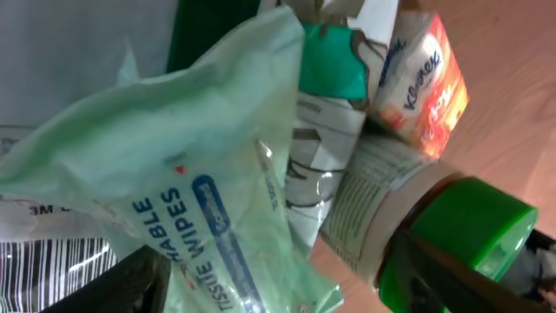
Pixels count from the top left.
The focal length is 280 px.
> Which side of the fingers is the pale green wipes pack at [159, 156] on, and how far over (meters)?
left 0.024
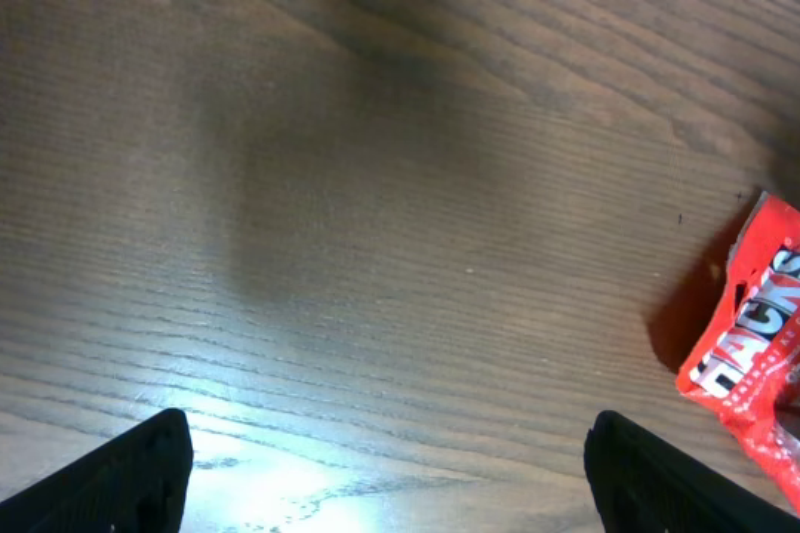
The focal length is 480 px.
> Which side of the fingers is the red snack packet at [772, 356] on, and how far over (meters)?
right 0.181
